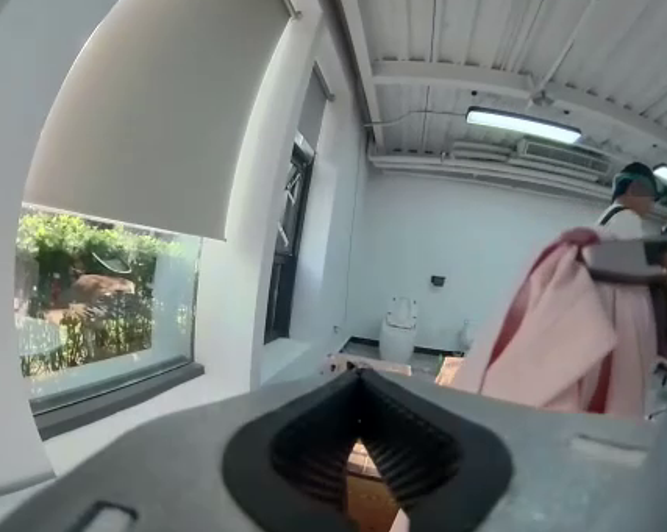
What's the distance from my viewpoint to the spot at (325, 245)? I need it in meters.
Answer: 1.84
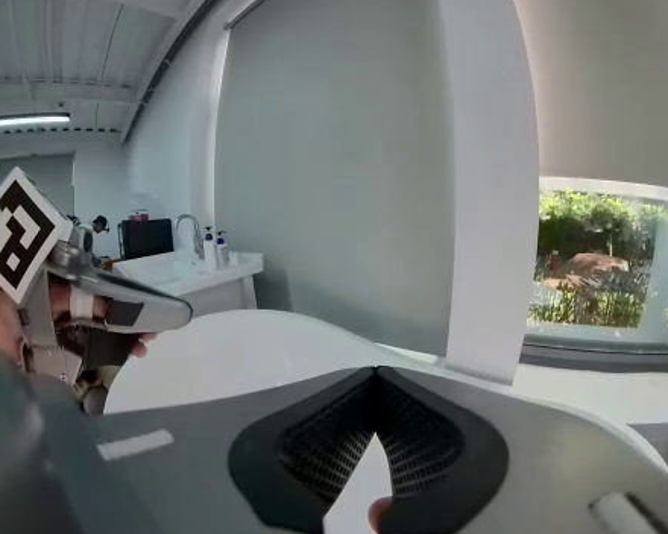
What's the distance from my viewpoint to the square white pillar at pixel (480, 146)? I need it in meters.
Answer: 0.43
